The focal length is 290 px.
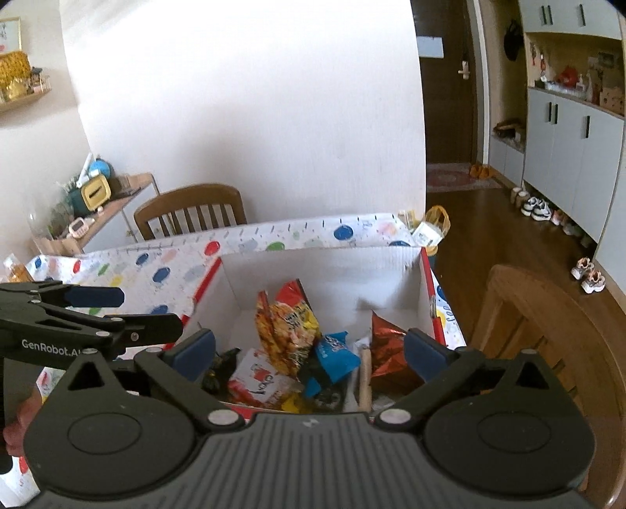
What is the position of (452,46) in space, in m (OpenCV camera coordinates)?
(1.335, -2.014, 1.942)

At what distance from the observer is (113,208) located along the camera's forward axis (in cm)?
101.7

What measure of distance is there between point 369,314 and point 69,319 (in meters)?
0.359

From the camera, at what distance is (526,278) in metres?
0.361

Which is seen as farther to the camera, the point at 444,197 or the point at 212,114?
the point at 444,197

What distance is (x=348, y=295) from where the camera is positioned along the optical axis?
0.399 meters

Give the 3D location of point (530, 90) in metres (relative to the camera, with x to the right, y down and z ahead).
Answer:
(1.650, -1.277, 1.428)

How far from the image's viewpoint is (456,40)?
1.897 m

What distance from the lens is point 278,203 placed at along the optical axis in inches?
52.95

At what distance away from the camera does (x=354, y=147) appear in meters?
1.172

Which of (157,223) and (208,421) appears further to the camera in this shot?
(157,223)

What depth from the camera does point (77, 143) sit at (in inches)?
40.85

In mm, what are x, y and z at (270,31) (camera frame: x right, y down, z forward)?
(-155, -907, 882)

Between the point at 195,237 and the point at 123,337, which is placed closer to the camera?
the point at 123,337

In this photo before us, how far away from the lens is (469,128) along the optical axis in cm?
240.4

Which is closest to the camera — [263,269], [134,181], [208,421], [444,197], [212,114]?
[208,421]

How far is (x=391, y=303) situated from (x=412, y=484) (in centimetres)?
37.0

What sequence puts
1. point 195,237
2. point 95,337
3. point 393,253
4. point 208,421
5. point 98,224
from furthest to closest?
1. point 98,224
2. point 195,237
3. point 393,253
4. point 95,337
5. point 208,421

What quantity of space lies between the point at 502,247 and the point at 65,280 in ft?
7.152

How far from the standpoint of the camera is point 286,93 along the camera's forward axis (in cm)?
104.5

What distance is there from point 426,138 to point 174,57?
7.731 ft

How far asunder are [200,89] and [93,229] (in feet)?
2.346

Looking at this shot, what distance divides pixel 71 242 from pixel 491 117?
3211mm
